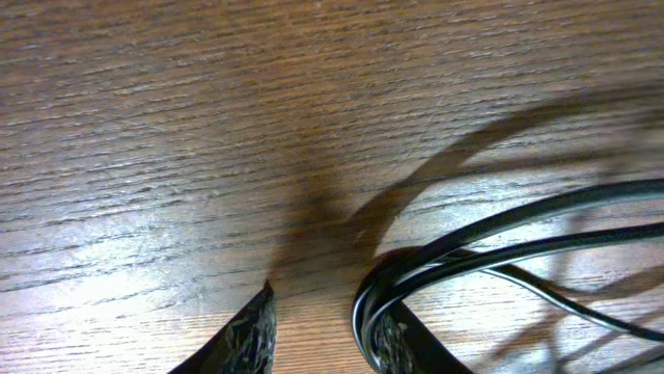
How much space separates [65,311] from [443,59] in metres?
0.119

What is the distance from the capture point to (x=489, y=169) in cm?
8.0

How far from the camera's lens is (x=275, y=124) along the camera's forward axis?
0.237ft

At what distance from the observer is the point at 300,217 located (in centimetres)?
8.4

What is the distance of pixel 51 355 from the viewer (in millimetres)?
103

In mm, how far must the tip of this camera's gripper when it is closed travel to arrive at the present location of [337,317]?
8

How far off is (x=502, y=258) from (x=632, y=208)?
0.036 meters

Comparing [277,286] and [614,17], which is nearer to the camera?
[614,17]

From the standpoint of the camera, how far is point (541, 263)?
0.095m

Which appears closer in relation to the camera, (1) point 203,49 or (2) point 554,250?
(1) point 203,49

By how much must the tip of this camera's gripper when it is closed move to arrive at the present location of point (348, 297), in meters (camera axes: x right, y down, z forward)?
(0.005, -0.002, 0.002)

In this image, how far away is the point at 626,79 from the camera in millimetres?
72

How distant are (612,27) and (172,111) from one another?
0.091 meters

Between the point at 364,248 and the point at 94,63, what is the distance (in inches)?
2.84

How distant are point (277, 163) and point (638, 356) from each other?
143 mm

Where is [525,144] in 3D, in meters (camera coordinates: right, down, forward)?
(0.045, -0.010, 0.078)

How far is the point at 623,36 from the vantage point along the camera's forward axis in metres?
0.067

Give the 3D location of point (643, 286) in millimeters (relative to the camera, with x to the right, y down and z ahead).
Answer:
(94, 30, 101)

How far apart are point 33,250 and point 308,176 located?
73 mm

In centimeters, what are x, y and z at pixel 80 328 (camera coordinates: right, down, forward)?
(-7.4, 4.2, 9.8)

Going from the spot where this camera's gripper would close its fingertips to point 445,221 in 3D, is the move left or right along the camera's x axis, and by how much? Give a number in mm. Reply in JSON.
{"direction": "right", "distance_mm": 30}

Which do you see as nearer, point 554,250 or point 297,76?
point 297,76

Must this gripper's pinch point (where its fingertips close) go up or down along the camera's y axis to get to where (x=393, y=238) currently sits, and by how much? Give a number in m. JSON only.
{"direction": "up", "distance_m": 0.020}

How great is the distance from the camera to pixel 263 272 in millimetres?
91

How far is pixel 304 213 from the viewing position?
0.273 feet
